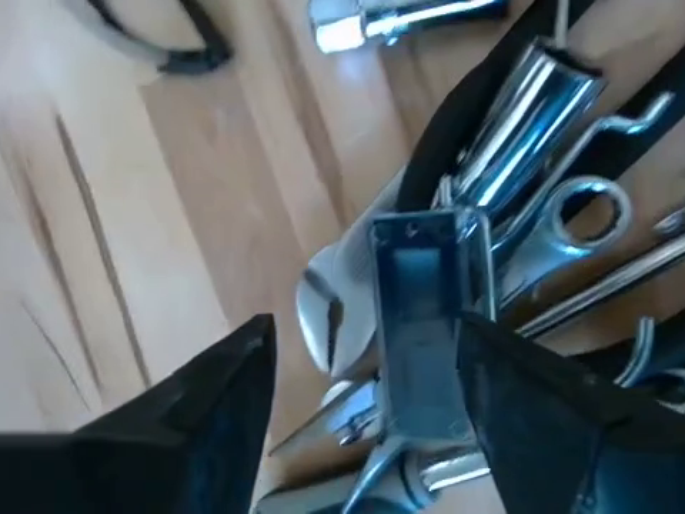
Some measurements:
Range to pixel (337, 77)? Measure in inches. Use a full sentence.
Along the camera's viewing axis, pixel (337, 77) is 6 in out.
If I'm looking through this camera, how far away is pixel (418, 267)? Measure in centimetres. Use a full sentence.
The camera is separated from pixel (418, 267) by 13 cm.
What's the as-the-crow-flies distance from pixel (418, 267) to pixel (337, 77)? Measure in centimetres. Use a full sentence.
distance from pixel (418, 267) to pixel (337, 77) is roughly 8 cm
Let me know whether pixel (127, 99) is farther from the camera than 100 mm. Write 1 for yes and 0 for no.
1
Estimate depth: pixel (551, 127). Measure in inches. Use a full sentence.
The depth of pixel (551, 127) is 5 in.
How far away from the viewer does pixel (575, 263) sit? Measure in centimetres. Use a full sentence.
From the lens, pixel (575, 263) is about 15 cm away.
